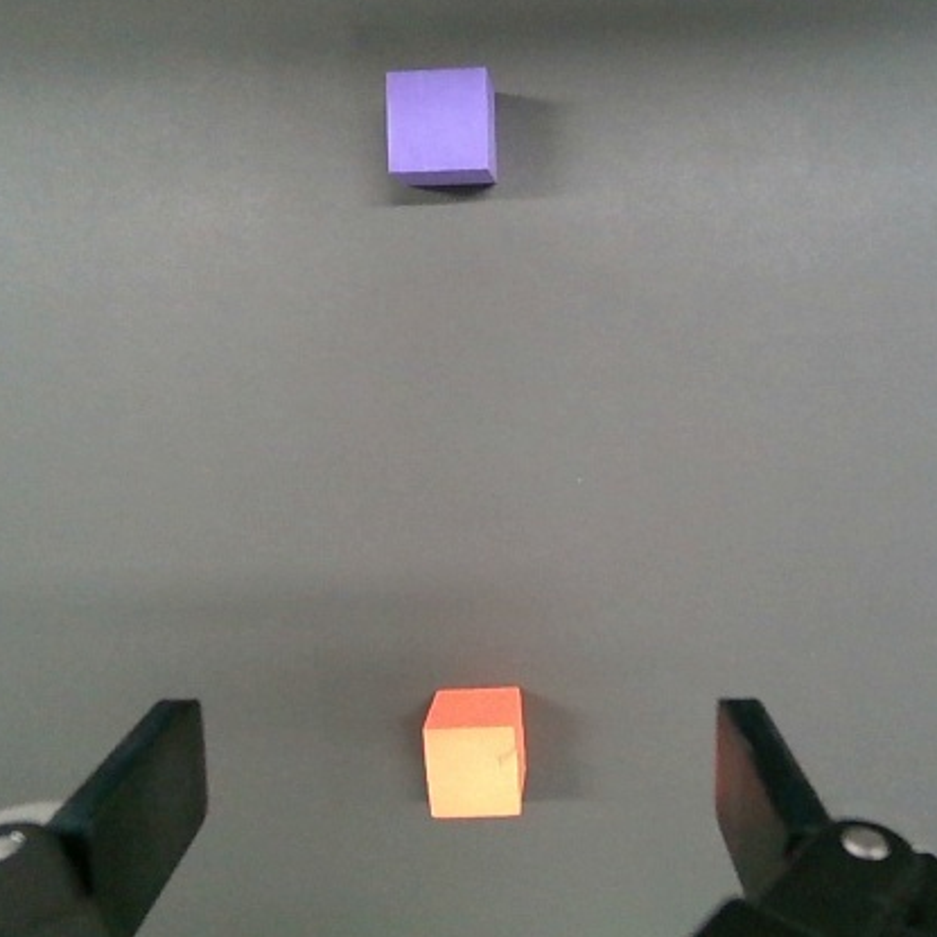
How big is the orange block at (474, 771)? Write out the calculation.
Real size ≈ 8.2 cm
Endpoints: (471, 690), (477, 817)
Size in the image = sqrt((477 - 471)^2 + (817 - 690)^2) = 127 px
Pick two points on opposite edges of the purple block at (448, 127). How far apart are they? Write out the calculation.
Real size ≈ 6.4 cm
Endpoints: (387, 130), (493, 125)
Size in the image = sqrt((493 - 387)^2 + (130 - 125)^2) = 106 px
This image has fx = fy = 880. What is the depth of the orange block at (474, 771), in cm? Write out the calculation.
Depth = focal length * real size / size in the image = 880 * 8.2 / 127 = 56.8 cm
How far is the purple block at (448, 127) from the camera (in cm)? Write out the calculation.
Depth = focal length * real size / size in the image = 880 * 6.4 / 106 = 53.1 cm
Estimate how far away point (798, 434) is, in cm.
59.0
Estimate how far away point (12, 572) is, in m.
0.647
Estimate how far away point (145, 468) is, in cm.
62.8
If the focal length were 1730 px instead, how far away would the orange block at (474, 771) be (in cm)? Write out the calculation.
Depth = focal length * real size / size in the image = 1730 * 8.2 / 127 = 111.7 cm
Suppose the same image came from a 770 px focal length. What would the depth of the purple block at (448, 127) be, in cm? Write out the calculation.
Depth = focal length * real size / size in the image = 770 * 6.4 / 106 = 46.5 cm
